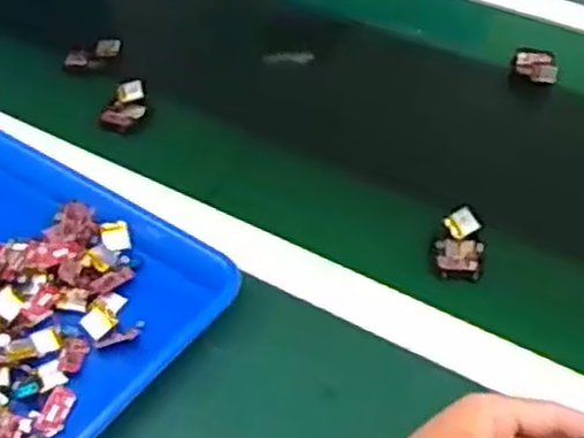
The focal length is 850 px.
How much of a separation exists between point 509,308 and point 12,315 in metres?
0.344

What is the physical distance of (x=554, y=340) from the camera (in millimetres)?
591

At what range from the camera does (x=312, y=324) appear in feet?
1.927

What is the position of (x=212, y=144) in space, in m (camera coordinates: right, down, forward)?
(-0.069, -0.064, 0.741)

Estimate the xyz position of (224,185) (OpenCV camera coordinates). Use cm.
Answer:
(-5.4, -2.7, 68.7)

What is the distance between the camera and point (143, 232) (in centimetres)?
62.6

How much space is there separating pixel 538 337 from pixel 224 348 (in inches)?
8.65

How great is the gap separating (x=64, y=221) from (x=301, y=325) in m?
0.184

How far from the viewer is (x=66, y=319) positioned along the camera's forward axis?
575mm

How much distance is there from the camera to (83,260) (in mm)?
593

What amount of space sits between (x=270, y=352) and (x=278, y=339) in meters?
0.010

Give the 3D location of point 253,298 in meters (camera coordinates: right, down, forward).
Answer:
(-0.026, 0.054, 0.573)

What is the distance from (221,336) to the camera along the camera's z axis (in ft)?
1.827

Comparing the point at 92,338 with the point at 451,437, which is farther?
the point at 92,338

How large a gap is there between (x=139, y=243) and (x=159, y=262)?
0.027 metres

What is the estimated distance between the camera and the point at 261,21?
1197 mm

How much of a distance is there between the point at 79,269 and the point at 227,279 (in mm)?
106

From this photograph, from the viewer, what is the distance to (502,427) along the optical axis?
0.440m

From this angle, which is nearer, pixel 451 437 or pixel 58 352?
pixel 451 437

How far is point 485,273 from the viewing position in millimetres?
611
